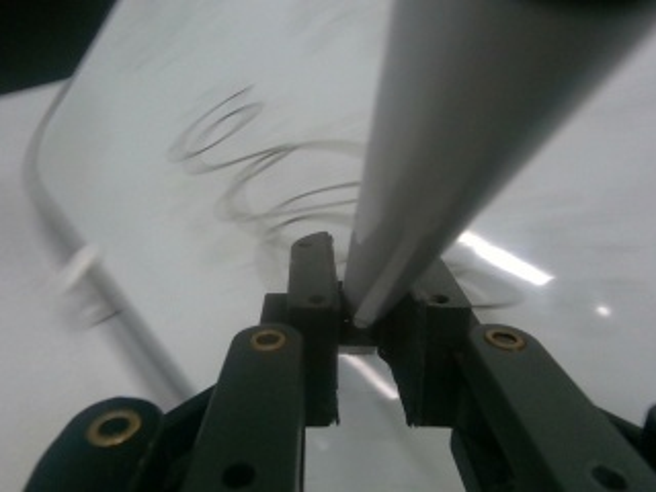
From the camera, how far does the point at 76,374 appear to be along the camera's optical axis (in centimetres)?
18.8

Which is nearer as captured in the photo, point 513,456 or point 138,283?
point 513,456

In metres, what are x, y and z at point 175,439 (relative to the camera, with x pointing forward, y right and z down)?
(0.062, -0.021, 0.027)

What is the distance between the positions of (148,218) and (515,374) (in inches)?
6.28

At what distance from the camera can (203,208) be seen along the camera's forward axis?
0.17 m

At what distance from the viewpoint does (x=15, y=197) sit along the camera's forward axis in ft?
0.94

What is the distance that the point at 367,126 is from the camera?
141 mm

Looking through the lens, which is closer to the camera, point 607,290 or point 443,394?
point 443,394

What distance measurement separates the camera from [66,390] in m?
0.18

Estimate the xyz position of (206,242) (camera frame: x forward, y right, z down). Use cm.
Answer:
(16.3, -4.5, -0.1)

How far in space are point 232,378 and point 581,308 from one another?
199 mm

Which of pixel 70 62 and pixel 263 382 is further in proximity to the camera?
pixel 70 62

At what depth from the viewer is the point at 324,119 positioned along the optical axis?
150mm

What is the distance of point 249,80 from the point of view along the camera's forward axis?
0.17m

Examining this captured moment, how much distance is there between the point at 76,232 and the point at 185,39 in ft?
0.34

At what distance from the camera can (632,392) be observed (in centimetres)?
19.1

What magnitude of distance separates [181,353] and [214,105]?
9.9 cm
